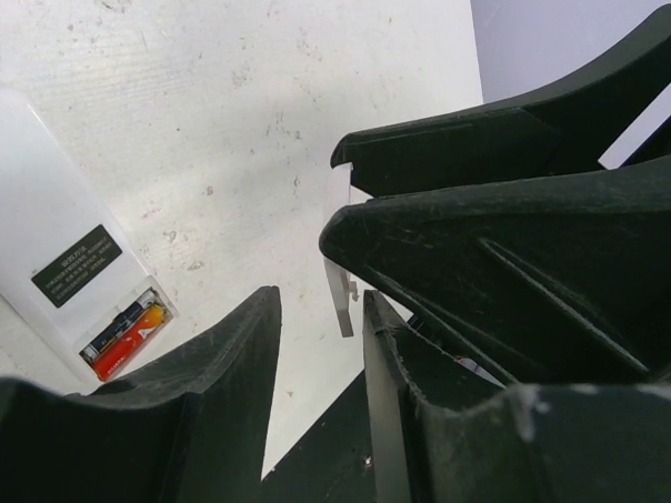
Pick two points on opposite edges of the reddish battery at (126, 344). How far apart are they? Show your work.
Physical size ≈ 4.2 cm
Opposite edges: (97, 374), (163, 308)
Size in pixels = √((163 − 97)² + (374 − 308)²) = 93 px
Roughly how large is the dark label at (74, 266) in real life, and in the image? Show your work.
Physical size ≈ 3.5 cm
Opposite edges: (44, 293), (110, 237)
Size in pixels = √((110 − 44)² + (293 − 237)²) = 87 px
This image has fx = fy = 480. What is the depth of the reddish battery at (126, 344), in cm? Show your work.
Depth = focal length × physical size / size in pixels = 480 × 4.2 / 93 = 21.7 cm
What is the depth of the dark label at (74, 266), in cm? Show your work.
Depth = focal length × physical size / size in pixels = 480 × 3.5 / 87 = 19.3 cm
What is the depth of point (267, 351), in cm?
11.8
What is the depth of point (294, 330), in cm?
34.7
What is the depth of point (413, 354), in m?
0.09
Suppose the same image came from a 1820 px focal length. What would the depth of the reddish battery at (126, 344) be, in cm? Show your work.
Depth = focal length × physical size / size in pixels = 1820 × 4.2 / 93 = 82.2 cm
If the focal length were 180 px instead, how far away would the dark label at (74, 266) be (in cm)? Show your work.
Depth = focal length × physical size / size in pixels = 180 × 3.5 / 87 = 7.2 cm
